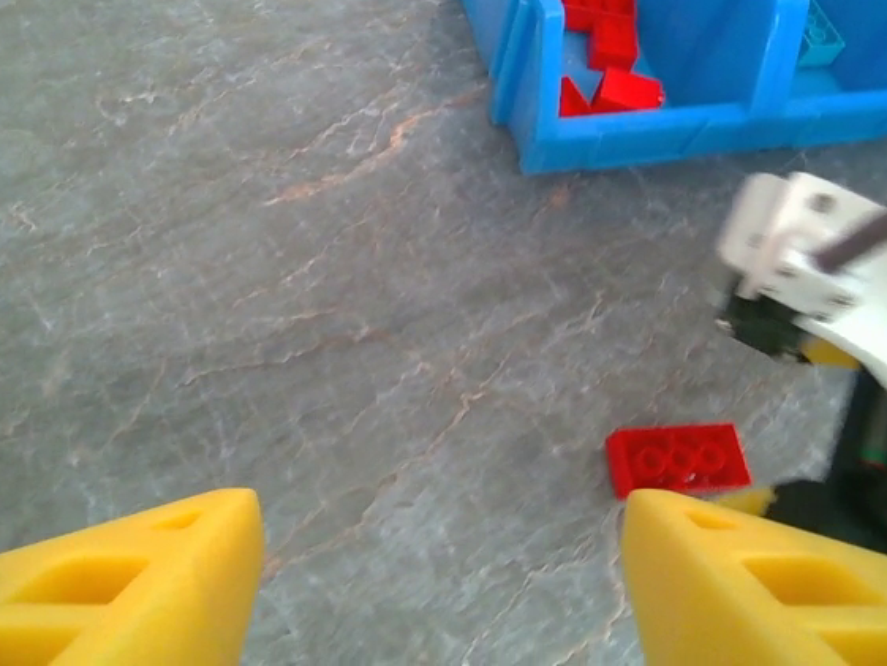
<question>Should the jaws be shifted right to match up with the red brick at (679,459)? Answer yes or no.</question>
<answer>Yes</answer>
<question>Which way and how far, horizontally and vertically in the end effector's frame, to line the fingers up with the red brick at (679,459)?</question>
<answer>11.9 centimeters to the right / 14.0 centimeters down</answer>
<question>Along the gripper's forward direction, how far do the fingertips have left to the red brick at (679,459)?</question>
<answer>~17.4 centimeters</answer>
